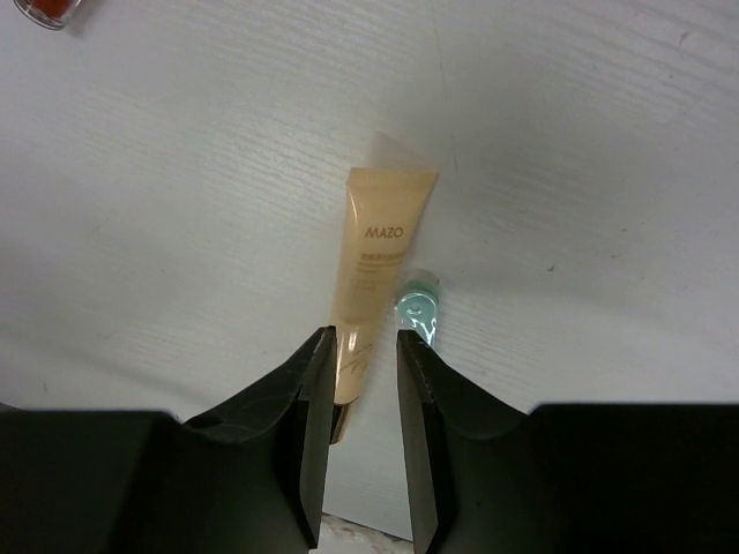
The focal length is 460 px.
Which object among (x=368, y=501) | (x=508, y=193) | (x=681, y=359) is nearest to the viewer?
(x=508, y=193)

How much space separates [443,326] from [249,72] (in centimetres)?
11.1

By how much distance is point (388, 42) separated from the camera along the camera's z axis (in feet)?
0.412

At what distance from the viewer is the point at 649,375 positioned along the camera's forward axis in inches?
6.88

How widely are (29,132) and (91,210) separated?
32 mm

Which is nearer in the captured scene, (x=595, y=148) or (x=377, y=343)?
(x=595, y=148)

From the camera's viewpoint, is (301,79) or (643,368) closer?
(301,79)

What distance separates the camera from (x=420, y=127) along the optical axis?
0.137 meters

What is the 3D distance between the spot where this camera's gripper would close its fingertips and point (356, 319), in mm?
16

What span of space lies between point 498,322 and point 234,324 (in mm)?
107

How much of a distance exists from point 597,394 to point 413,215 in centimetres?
11.0

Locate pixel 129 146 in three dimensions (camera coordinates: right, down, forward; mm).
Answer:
(-80, -44, 154)

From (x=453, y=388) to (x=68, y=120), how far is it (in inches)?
6.00

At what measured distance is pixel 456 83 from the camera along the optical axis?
12.9 centimetres

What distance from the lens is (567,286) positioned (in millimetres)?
159

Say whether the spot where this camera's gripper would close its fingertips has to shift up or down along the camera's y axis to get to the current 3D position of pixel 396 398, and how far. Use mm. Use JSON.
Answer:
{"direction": "down", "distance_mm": 34}

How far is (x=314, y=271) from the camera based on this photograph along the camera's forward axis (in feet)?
0.562

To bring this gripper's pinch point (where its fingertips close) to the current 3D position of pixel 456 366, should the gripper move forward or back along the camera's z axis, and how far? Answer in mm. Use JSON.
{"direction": "forward", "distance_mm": 37}

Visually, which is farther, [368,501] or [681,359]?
[368,501]

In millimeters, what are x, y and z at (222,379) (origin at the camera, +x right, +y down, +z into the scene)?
(-67, 49, 212)

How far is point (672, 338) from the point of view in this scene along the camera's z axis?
16.4cm

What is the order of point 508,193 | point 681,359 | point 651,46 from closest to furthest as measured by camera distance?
point 651,46 < point 508,193 < point 681,359

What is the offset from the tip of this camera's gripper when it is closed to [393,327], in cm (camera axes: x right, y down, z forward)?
(1.1, 0.0, 3.1)

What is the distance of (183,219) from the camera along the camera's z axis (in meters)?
0.167

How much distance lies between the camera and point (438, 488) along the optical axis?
0.062m

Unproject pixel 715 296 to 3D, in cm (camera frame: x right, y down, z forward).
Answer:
(11.9, 0.7, 15.2)

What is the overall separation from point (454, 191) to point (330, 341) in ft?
0.202
